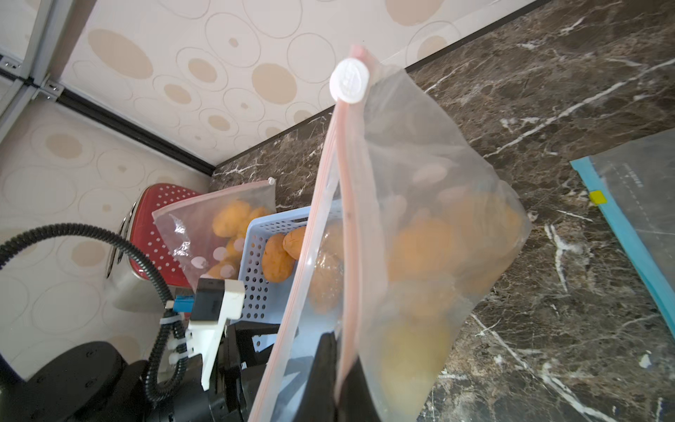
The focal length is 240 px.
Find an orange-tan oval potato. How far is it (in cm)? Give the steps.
Location: (277, 262)
Endpoints: (267, 241), (284, 280)
Size in the image = sqrt((284 - 267)^2 + (280 - 241)^2) = 43 px
Physical size: about 7.6 cm
Distance from the camera = focal length * physical size / size in the image = 240 * 7.6 / 43 = 42.4 cm
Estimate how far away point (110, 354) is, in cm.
19.0
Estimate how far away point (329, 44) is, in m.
0.476
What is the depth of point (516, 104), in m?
0.339
